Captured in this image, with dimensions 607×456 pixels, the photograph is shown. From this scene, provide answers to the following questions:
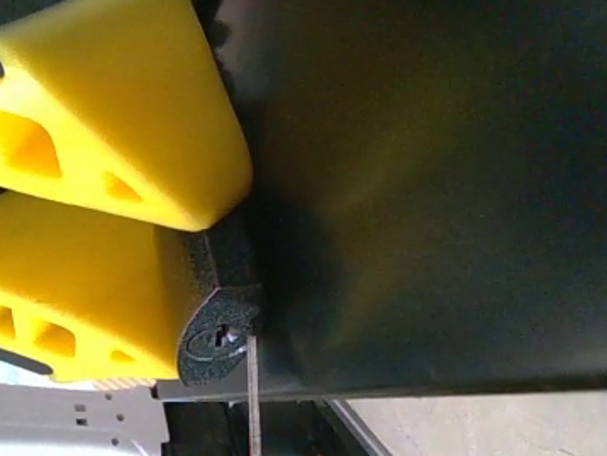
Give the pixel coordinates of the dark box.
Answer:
(529, 143)

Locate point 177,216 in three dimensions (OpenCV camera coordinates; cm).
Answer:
(-1.9, -0.2, 9.8)

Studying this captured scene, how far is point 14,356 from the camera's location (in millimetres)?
133

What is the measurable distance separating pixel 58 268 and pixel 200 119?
0.046 metres

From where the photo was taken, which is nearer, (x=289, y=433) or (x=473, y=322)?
(x=473, y=322)

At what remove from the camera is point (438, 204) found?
67 millimetres

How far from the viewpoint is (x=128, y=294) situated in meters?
0.123

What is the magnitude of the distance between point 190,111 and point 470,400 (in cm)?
29.3

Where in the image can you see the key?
(253,439)

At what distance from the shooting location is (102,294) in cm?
12.2

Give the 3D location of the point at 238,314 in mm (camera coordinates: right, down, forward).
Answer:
(-10, 14, 105)

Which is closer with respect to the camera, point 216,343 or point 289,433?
point 216,343

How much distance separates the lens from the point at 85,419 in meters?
0.427

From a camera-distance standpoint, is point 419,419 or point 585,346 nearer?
point 585,346

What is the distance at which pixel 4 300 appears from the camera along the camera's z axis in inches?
4.75

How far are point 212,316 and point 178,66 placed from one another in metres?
0.038

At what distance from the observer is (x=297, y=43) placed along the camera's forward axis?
0.089 metres

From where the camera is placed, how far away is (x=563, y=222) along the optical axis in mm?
53

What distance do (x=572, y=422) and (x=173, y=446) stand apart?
0.280 meters
